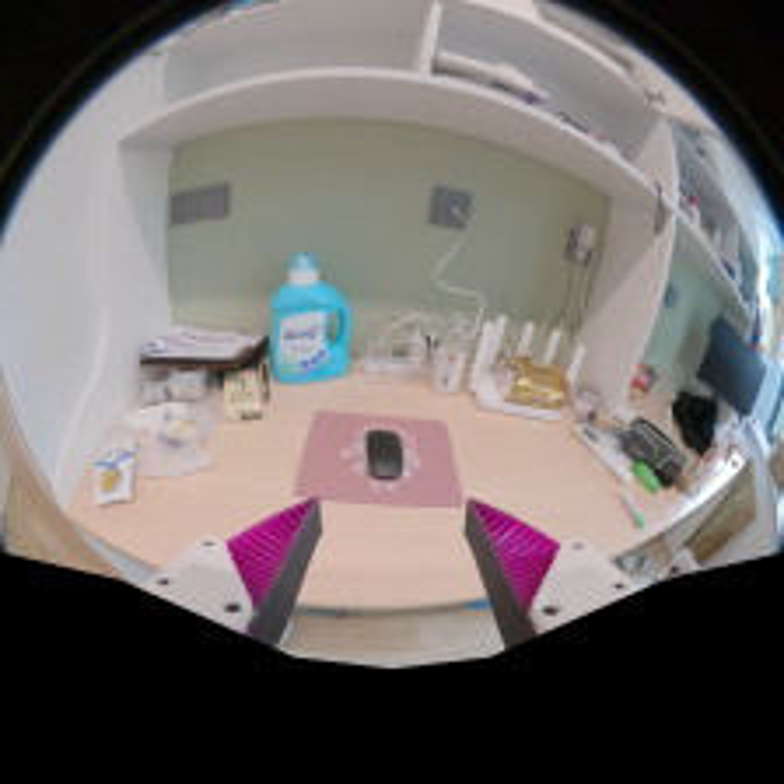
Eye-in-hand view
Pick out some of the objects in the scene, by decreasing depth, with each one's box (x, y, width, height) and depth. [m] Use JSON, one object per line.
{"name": "white coiled cable", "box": [357, 206, 129, 176], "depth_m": 0.753}
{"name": "clear plastic bottle", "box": [434, 312, 38, 80], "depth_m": 0.641}
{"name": "gold plastic package", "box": [508, 357, 62, 53], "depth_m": 0.635}
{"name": "blue detergent bottle", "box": [270, 252, 84, 133], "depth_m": 0.622}
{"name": "black computer mouse", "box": [368, 430, 34, 50], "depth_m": 0.519}
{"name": "pink mouse pad", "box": [294, 410, 168, 98], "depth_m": 0.480}
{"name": "clear plastic bag", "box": [112, 388, 108, 92], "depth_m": 0.401}

